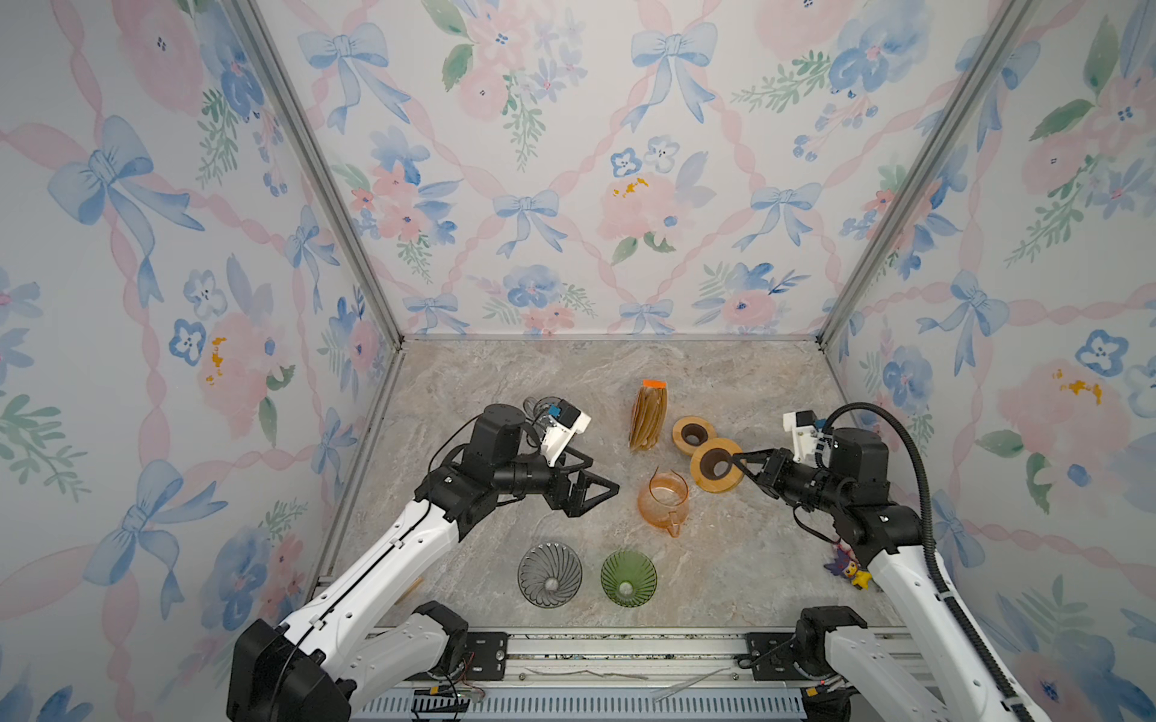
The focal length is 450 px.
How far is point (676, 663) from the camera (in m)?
0.757
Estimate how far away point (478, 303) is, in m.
1.202
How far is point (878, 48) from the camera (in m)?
0.779
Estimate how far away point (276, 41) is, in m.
0.758
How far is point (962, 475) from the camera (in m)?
0.832
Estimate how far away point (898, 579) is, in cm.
50.2
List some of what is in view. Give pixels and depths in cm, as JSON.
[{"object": "orange glass carafe", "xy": [660, 506], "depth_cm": 95.2}, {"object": "green glass dripper", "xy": [628, 579], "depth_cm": 82.1}, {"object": "grey glass dripper", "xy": [551, 574], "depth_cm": 82.3}, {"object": "aluminium mounting rail", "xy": [497, 660], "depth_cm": 74.8}]
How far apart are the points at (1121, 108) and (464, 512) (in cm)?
98.6
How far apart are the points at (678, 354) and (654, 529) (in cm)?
50.2
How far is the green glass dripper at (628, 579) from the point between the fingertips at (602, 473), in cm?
24.4
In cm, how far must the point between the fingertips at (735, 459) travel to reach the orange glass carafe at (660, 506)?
24.1
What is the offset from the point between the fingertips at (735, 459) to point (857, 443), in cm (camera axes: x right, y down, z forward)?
9.5, -5.2, -18.9
